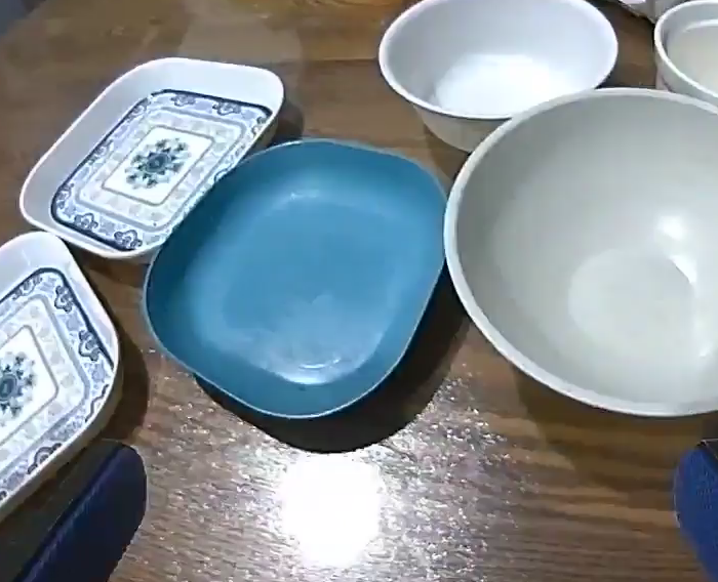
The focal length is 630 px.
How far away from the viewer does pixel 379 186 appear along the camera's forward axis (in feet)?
0.954

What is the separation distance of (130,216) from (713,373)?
11.72 inches

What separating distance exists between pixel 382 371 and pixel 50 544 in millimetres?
164

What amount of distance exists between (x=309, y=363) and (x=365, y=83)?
18.6cm

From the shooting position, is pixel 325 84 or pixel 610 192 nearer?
pixel 610 192

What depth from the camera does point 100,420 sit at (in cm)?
25.8

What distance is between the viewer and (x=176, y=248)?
287mm

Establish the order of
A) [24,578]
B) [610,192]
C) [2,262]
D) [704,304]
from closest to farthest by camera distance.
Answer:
[24,578]
[704,304]
[610,192]
[2,262]

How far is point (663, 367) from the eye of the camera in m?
0.217

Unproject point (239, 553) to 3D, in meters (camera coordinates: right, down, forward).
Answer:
(-0.047, 0.100, 0.224)

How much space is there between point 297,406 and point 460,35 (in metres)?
0.219

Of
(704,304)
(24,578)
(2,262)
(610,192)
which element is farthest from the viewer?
(2,262)

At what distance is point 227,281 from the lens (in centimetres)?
29.4

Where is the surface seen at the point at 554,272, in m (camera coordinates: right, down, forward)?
(0.078, -0.007, 0.246)

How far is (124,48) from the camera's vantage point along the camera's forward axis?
1.523ft

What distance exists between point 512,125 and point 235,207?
144 mm

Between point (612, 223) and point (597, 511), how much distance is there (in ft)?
0.390

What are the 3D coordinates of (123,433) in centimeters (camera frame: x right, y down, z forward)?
(-10.6, 6.4, 26.4)

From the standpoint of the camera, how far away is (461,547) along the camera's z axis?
208 mm

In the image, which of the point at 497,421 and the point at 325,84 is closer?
the point at 497,421

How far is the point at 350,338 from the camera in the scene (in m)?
0.262

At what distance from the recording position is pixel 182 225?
11.42 inches
